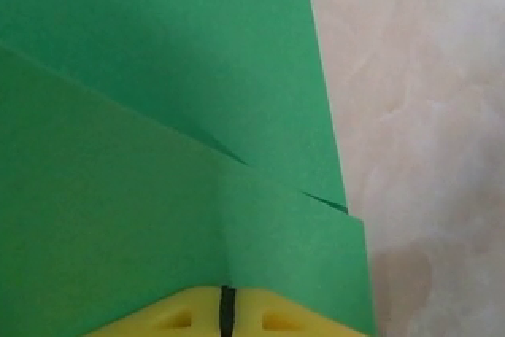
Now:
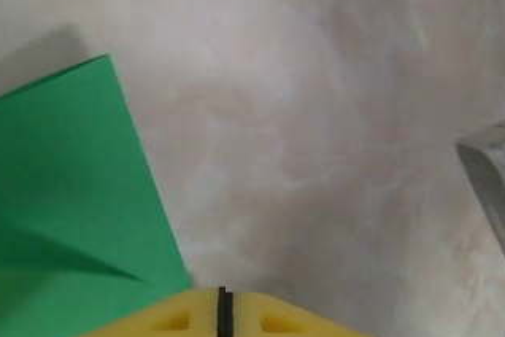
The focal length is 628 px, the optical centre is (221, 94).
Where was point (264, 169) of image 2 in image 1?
out of view
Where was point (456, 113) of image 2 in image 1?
out of view
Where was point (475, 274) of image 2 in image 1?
out of view
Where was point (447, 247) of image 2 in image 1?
out of view
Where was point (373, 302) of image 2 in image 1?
out of view
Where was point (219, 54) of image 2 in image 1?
out of view
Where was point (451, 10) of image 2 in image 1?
out of view
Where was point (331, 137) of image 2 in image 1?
out of view
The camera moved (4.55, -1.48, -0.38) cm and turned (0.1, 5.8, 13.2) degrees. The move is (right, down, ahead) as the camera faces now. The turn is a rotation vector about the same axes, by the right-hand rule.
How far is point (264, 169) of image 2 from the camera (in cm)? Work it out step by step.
In image 1: out of view, so can't triangulate
Depth by eye ≈ 15.9 cm
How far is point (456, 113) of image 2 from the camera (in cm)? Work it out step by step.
In image 1: out of view, so can't triangulate
Depth by eye ≈ 23.7 cm
